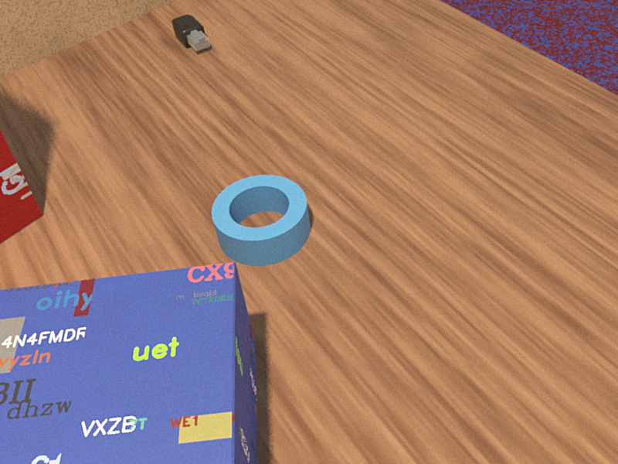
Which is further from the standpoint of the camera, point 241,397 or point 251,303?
point 251,303

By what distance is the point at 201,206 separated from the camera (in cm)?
39.8

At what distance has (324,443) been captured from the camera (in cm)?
28.7

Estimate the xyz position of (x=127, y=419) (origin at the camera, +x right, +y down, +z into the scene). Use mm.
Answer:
(-62, 64, 237)

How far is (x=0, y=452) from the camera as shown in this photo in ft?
0.764

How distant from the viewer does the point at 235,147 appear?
434 millimetres

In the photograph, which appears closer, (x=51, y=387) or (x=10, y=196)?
(x=51, y=387)

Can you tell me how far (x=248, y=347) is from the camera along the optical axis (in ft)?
0.970

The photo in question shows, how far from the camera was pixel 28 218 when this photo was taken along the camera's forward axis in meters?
0.398

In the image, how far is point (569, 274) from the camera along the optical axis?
337 millimetres

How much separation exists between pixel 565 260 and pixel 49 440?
248 mm

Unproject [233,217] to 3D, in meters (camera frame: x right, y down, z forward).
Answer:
(-0.041, -0.008, 0.376)

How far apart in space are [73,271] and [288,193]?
12.2cm

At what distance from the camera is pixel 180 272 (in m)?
0.284

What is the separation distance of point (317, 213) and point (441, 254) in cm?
7.3

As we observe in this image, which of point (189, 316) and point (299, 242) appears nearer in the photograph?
point (189, 316)

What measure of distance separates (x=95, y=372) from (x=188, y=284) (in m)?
0.049

